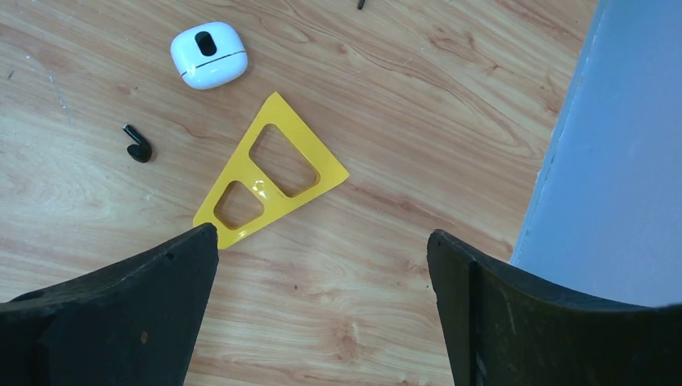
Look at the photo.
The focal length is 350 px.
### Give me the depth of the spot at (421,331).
It's 366 mm away.

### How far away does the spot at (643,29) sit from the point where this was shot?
404 mm, roughly.

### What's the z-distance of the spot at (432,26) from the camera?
The spot at (432,26) sits about 344 mm away.

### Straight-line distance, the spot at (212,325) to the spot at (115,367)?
Looks like 240 mm.

